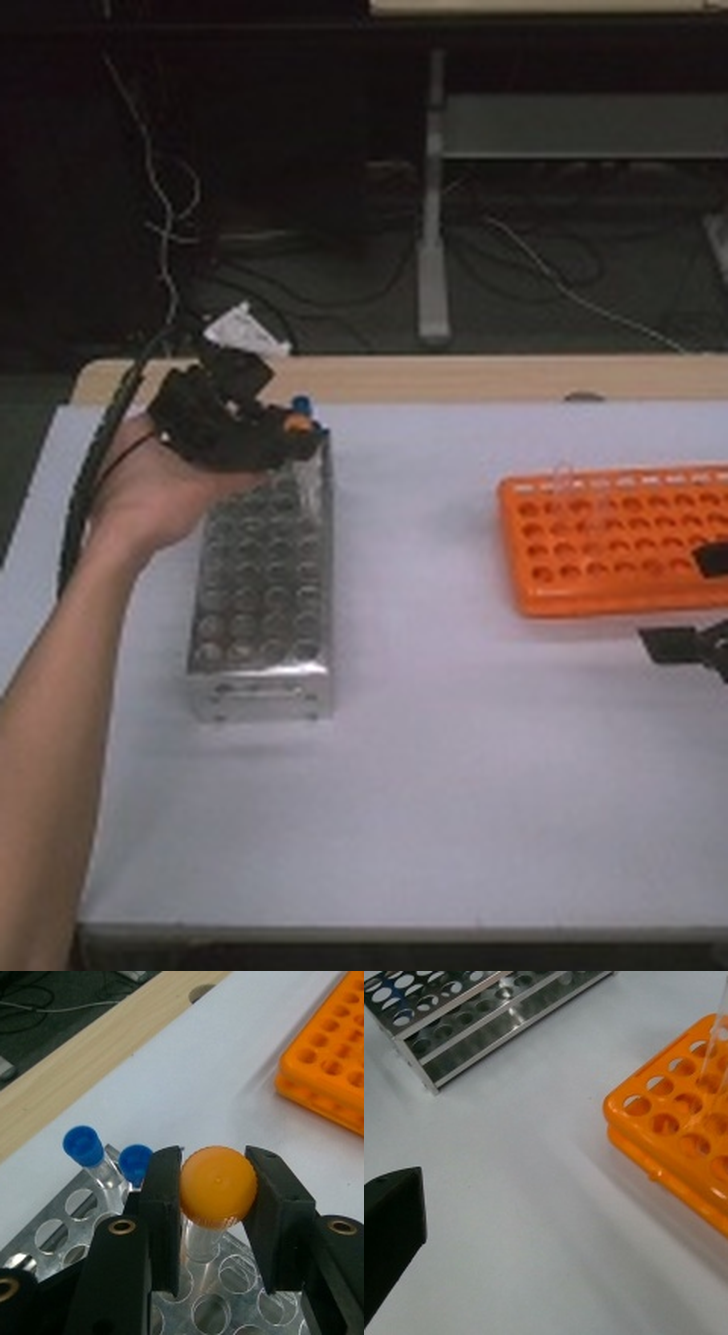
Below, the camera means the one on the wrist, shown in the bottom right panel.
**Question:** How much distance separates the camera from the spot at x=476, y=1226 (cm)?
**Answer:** 24.6 centimeters

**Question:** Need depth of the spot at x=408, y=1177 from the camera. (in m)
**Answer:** 0.086 meters

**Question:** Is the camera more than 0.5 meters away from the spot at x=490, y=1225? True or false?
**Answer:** false

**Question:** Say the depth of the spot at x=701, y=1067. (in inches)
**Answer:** 8.7 inches

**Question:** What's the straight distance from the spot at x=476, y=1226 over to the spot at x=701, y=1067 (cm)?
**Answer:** 19.4 centimeters

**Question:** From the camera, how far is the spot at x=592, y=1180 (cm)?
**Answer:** 24.6 centimeters

